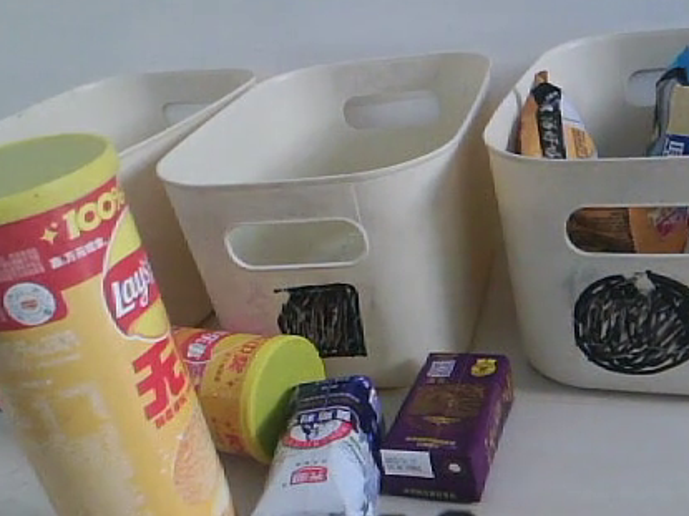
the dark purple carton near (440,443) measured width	2.1 inches.
